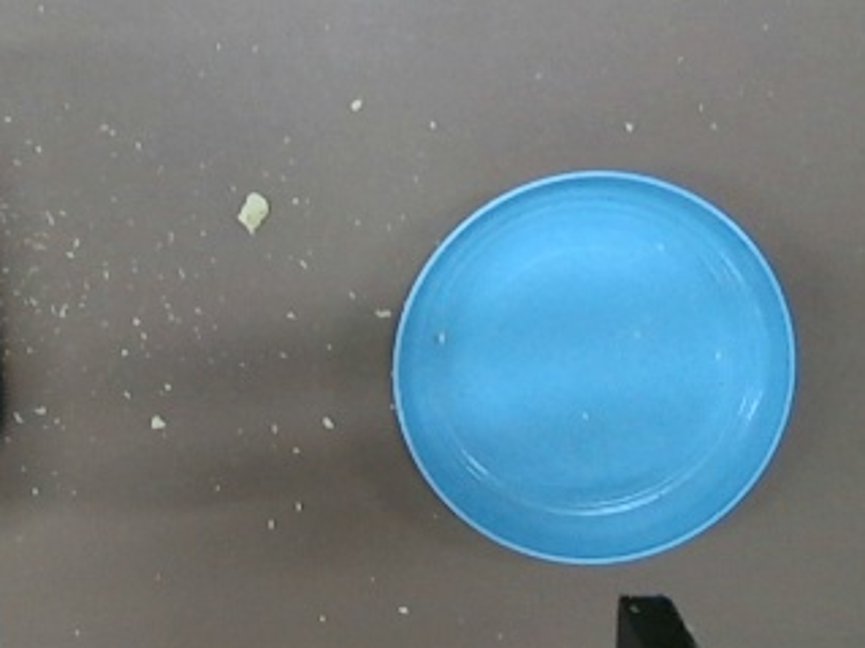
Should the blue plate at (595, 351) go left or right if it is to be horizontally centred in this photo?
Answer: Left
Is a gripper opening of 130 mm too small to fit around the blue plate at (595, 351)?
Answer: Yep
